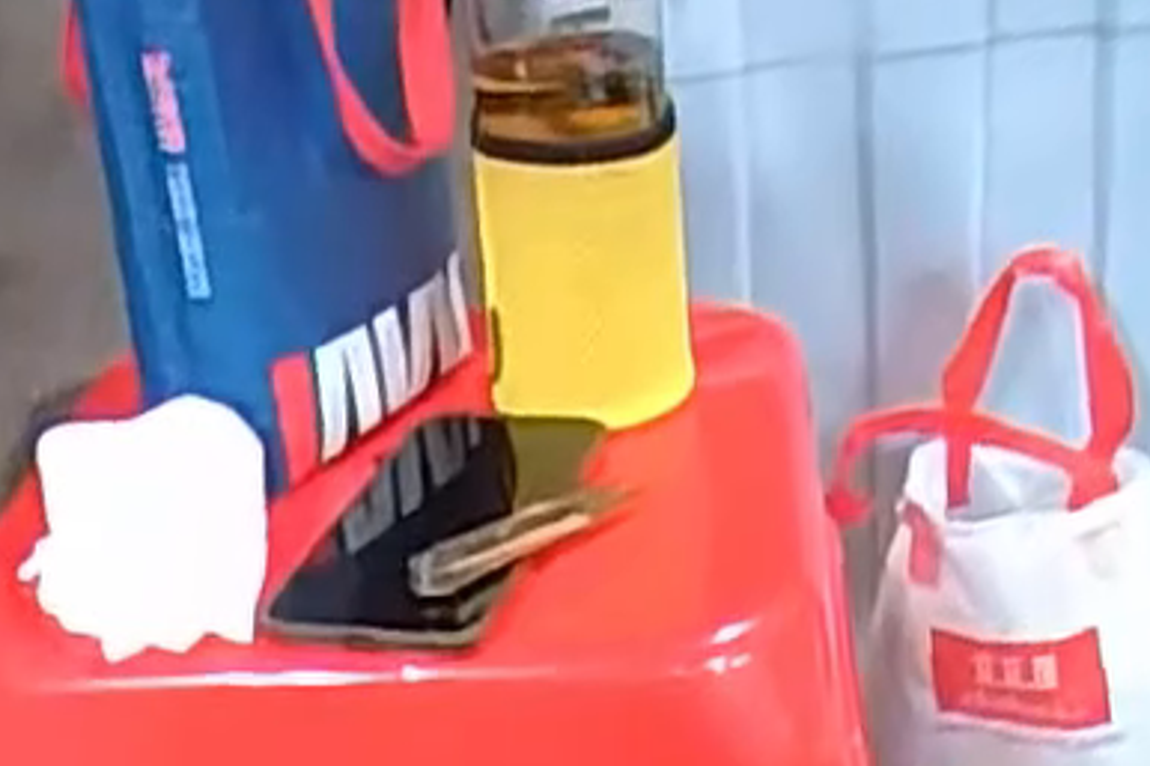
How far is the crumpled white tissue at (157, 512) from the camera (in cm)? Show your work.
Edges: (179, 396), (179, 652)
True span ≈ 8.8 cm
Span in the image = 652 − 396 = 256 px
Focal length ≈ 1930 px
Depth = focal length × true span / span in the image = 1930 × 8.8 / 256 = 66.3 cm
